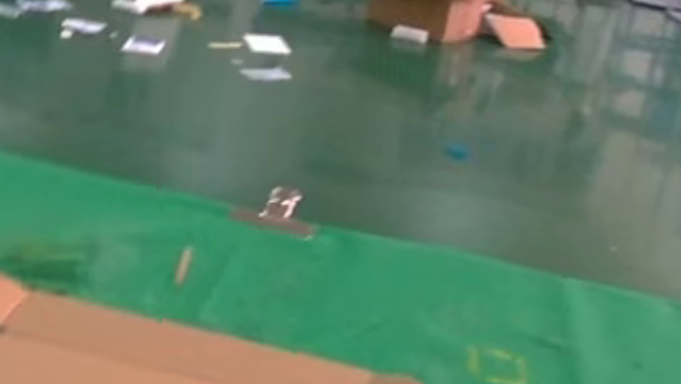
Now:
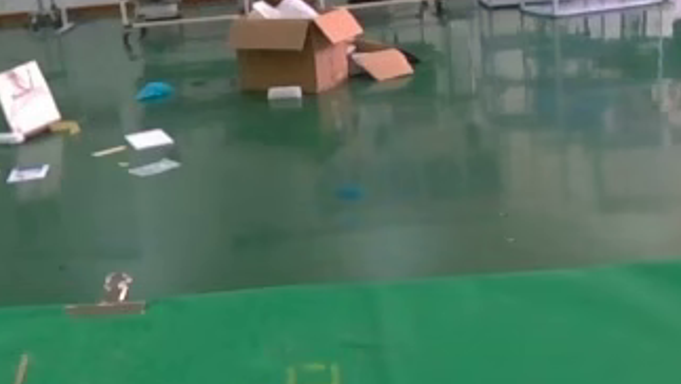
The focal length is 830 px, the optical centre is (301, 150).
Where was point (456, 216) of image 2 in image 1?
[555, 206]
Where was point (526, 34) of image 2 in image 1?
[663, 40]
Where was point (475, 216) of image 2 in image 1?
[575, 212]
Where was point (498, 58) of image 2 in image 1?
[626, 56]
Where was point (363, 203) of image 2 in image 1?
[464, 167]
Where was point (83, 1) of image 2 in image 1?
out of view
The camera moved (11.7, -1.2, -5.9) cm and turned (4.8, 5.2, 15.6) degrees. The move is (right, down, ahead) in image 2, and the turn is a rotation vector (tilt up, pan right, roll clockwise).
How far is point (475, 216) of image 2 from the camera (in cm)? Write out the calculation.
Same point in image 1: (575, 212)
Lens distortion: small
Without the rotation = (575, 212) rotated by (-4.8, -5.2, -15.6) degrees = (512, 214)
Parallax in x = 512 - 475 = 37 px
Pixels from centre = 512 - 301 = 211 px
Depth = (focal length × move right - pixels from centre × move ahead) / parallax = (830 × 11.7 - 211 × (-5.9)) / 37 = (9711 - (-1244.9)) / 37 = 10955.9 / 37 = 296.1 cm
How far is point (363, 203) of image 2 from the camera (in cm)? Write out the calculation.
Same point in image 1: (464, 167)
Lens distortion: small
Without the rotation = (464, 167) rotated by (-4.8, -5.2, -15.6) degrees = (396, 201)
Parallax in x = 396 - 363 = 33 px
Pixels from centre = 396 - 301 = 95 px
Depth = (focal length × move right - pixels from centre × move ahead) / parallax = (830 × 11.7 - 95 × (-5.9)) / 33 = (9711 - (-560.5)) / 33 = 10271.5 / 33 = 311.3 cm
